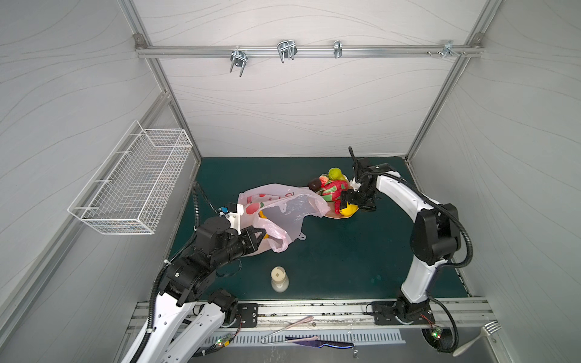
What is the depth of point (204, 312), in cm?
61.2
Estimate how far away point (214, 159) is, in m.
1.260
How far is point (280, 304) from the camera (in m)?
0.784
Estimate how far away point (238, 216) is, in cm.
61.3
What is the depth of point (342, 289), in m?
0.810
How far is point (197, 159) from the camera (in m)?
1.251
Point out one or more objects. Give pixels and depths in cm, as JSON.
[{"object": "small beige bottle", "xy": [280, 282], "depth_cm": 73.7}, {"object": "pink clear tongs", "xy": [299, 322], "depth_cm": 73.3}]
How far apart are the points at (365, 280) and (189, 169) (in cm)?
103.2
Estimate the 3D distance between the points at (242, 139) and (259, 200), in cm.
40.9
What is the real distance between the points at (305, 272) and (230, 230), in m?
0.483
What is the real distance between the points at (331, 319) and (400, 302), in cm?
23.4
